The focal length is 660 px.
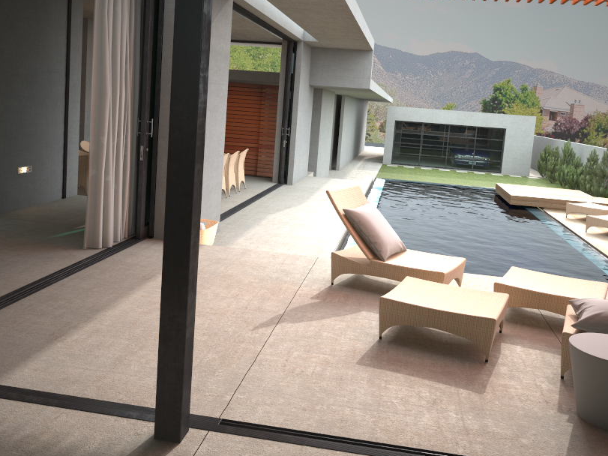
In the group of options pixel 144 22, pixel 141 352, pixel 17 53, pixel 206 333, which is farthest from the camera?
pixel 17 53

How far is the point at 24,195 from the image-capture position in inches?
323

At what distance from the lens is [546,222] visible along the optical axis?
41.2ft

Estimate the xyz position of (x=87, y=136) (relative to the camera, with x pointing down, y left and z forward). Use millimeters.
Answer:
(-1915, 4519, 13653)

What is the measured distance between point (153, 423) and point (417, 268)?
2.90 meters

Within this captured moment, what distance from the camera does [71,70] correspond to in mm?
8968

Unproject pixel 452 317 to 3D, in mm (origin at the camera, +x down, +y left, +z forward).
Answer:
(580, -965, 4373)

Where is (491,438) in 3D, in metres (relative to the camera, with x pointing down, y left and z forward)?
(1.03, -0.92, 3.33)

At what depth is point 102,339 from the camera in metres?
4.20

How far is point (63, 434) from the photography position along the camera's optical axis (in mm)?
3000

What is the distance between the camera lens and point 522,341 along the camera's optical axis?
15.7ft

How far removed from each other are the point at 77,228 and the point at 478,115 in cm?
2632

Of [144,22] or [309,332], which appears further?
[144,22]

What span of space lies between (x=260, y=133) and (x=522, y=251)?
11.4m

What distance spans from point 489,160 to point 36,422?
30084mm

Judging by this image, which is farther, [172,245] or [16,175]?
[16,175]

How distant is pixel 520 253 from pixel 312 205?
4.16 m

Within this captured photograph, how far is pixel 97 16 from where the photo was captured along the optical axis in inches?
238

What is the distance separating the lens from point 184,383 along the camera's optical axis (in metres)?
2.97

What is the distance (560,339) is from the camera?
16.1ft

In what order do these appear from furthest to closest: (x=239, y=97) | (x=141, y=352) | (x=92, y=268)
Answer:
(x=239, y=97), (x=92, y=268), (x=141, y=352)

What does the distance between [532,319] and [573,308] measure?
699mm

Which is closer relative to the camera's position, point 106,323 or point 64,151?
point 106,323
